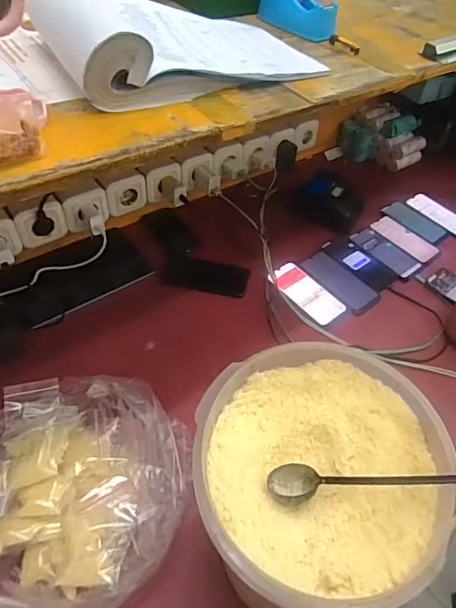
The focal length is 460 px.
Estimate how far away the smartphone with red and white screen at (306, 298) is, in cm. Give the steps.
Edges: (276, 270), (336, 319)
Real size across the view: about 15.2 cm
Apparent size = sqrt((336 - 276)^2 + (319 - 270)^2) = 77 px
Distance from the camera = focal length * real size / apparent size = 460 * 15.2 / 77 = 90.8 cm
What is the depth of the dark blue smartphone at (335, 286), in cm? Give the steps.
Edges: (308, 258), (370, 307)
Real size across the view: about 16.2 cm
Apparent size = sqrt((370 - 308)^2 + (307 - 258)^2) = 79 px
Distance from the camera = focal length * real size / apparent size = 460 * 16.2 / 79 = 94.3 cm
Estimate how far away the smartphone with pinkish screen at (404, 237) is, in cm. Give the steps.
Edges: (376, 221), (433, 258)
Real size across the view: about 15.9 cm
Apparent size = sqrt((433 - 376)^2 + (258 - 221)^2) = 68 px
Distance from the camera = focal length * real size / apparent size = 460 * 15.9 / 68 = 107.6 cm
